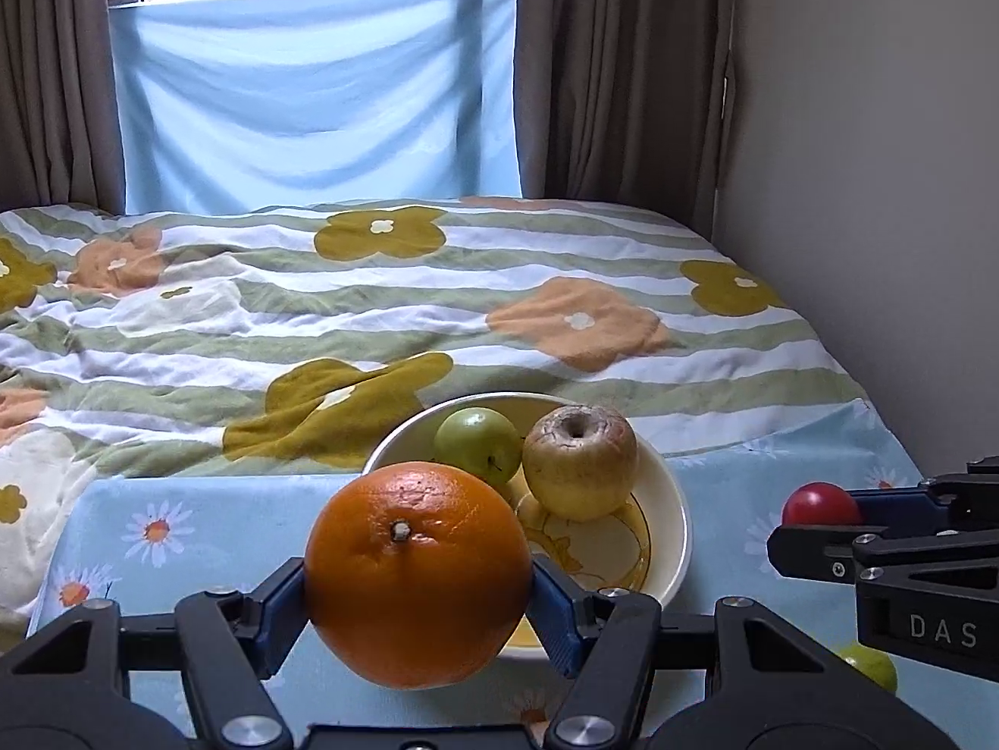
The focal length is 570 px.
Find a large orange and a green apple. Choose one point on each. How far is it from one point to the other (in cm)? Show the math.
Large orange: at (417, 556), depth ≈ 12.3 cm
Green apple: at (475, 439), depth ≈ 34.4 cm
Gap across the image ≈ 4.3 cm
Depth gap = 34.4 - 12.3 = 22.1 cm
Total distance = sqrt(gap across the image^2 + depth gap^2) = sqrt(4.3^2 + 22.1^2) = 22.5 cm
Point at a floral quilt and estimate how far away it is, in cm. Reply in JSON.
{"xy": [20, 357], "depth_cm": 84.5}
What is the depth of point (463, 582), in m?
0.122
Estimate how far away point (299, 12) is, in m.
1.150
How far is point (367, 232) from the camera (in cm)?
109.6
